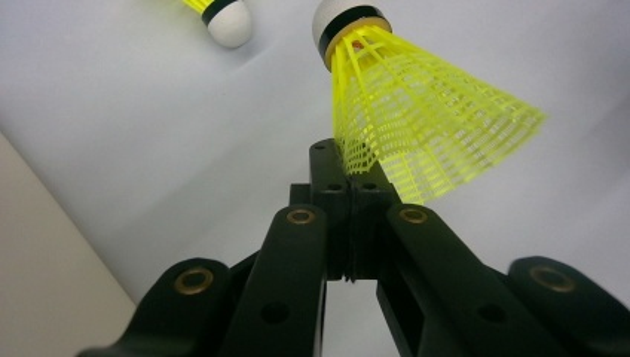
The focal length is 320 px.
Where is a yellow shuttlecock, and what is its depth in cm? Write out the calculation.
Position in the image: (422, 121)
Edge pixels: (363, 172), (435, 57)
Size in the image = √((435 − 363)² + (172 − 57)²) = 136 px
True size ≈ 3.8 cm
Distance from the camera = focal length × true size ÷ size in the image = 320 × 3.8 ÷ 136 = 8.9 cm
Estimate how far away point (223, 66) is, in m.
0.20
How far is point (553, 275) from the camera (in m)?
0.06
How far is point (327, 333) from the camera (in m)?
0.19
